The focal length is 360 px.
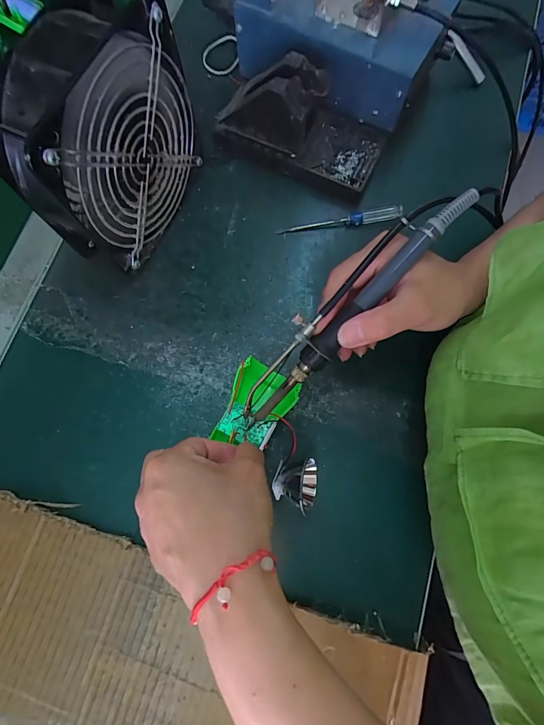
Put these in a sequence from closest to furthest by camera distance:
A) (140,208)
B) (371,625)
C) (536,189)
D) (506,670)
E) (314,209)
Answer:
(506,670) < (371,625) < (140,208) < (314,209) < (536,189)

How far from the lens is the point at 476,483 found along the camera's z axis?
0.664 feet

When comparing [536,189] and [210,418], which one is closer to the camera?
[210,418]

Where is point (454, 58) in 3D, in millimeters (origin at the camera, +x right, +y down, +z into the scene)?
(184, -306, 358)

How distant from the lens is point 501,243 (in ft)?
0.719

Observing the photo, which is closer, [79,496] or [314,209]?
[79,496]

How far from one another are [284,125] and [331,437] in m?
0.285

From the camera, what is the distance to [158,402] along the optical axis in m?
0.314

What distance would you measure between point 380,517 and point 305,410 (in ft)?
0.340

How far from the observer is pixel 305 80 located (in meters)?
0.307

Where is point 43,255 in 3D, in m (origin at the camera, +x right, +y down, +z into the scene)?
(-0.225, -0.105, 0.351)

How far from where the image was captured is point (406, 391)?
30.8 cm

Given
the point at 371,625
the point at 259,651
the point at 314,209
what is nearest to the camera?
the point at 259,651

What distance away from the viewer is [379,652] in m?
0.260

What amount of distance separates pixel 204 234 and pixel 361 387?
8.40 inches

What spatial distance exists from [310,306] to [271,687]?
264 millimetres

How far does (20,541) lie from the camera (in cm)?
28.0

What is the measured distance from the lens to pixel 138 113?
0.856 ft

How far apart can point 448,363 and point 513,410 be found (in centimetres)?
5.2

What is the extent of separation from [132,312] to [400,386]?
253mm

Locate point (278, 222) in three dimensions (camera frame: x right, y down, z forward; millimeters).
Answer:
(7, -138, 351)

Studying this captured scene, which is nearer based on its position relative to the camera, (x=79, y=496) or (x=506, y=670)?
(x=506, y=670)

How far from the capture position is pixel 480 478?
201mm
